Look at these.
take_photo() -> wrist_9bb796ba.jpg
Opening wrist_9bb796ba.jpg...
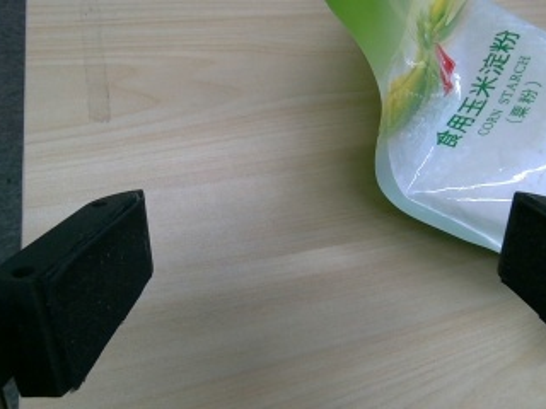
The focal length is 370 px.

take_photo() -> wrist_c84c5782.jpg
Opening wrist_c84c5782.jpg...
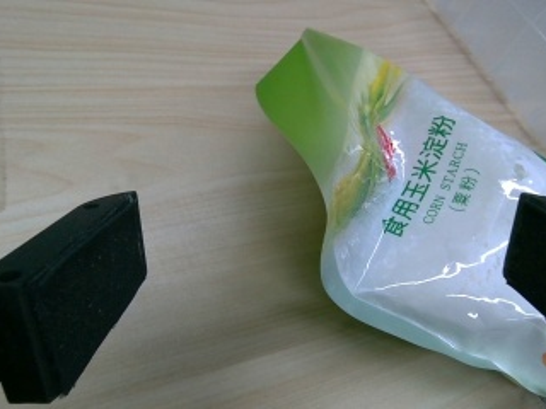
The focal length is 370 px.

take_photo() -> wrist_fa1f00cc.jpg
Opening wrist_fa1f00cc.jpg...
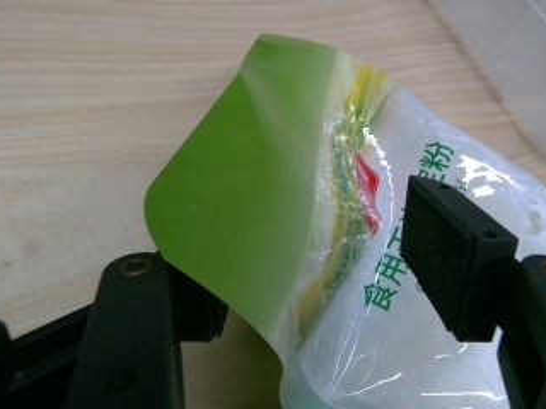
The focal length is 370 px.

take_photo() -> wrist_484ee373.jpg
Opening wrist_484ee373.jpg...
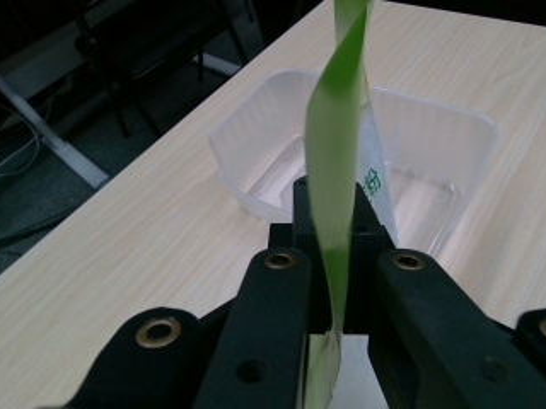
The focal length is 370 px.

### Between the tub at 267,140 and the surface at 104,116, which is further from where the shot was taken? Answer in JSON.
{"answer": "surface at 104,116"}

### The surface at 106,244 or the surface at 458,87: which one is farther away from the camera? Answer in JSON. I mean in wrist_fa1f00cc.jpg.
{"answer": "surface at 458,87"}

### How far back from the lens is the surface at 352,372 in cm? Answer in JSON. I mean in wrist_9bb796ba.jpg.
{"answer_cm": 14.6}

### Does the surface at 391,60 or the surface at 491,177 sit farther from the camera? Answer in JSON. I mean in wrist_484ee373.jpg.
{"answer": "surface at 391,60"}

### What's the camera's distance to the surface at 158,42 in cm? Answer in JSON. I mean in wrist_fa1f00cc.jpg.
{"answer_cm": 18.0}

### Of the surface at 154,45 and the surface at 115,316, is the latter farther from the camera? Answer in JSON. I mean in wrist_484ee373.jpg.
{"answer": false}

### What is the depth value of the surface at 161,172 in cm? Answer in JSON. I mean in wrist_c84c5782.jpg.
{"answer_cm": 17.5}

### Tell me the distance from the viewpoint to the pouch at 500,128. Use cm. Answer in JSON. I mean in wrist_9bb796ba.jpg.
{"answer_cm": 16.1}

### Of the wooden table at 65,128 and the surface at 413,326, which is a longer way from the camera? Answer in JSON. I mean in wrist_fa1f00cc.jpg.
{"answer": "wooden table at 65,128"}

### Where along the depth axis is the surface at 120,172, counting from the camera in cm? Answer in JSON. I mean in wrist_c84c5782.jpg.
{"answer_cm": 17.0}

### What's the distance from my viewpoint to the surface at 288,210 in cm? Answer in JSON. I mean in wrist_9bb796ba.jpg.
{"answer_cm": 17.1}

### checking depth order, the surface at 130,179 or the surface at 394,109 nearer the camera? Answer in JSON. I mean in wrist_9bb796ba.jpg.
{"answer": "surface at 394,109"}

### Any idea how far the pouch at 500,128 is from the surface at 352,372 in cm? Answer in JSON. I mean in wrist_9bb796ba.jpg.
{"answer_cm": 12.5}

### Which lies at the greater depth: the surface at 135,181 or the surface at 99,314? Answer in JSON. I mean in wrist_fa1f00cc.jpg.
{"answer": "surface at 135,181"}

